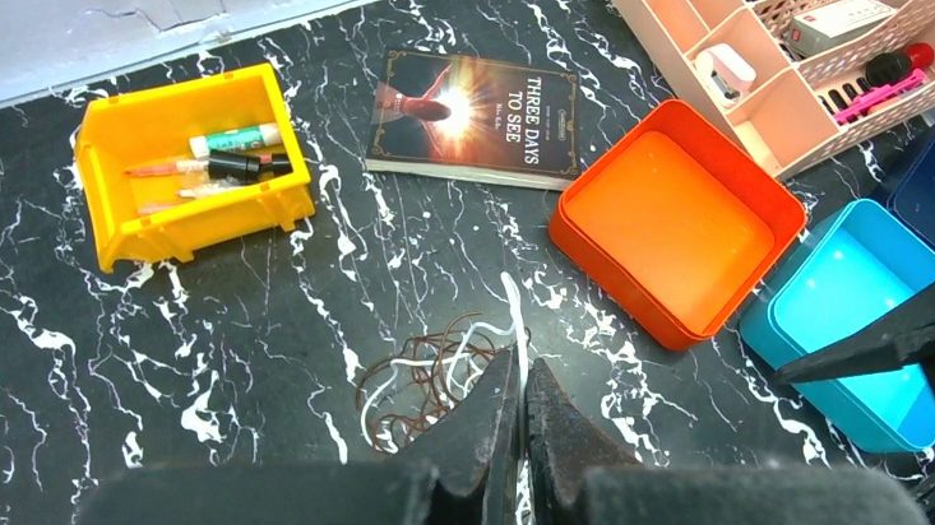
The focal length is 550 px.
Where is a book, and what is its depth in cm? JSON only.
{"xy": [473, 117], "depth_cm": 55.8}
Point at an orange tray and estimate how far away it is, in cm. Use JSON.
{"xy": [676, 221], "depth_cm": 56.6}
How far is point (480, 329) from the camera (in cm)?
50.4
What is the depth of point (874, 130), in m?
0.622
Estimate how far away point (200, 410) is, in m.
0.448
